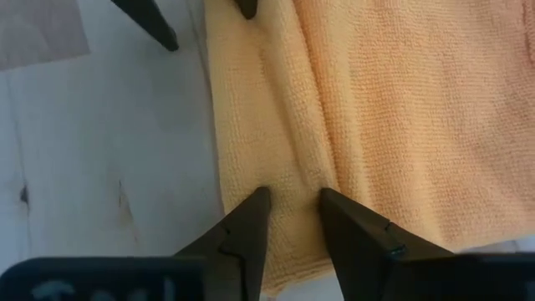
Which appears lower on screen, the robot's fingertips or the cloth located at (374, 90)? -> In the 2D image, the robot's fingertips appear lower than the cloth located at (374, 90).
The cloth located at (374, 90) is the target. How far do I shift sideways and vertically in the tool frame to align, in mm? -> Shift 38 mm right and 38 mm up.
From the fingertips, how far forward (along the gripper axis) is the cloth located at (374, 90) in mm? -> Roughly 30 mm ahead of the tips.
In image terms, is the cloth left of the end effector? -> No
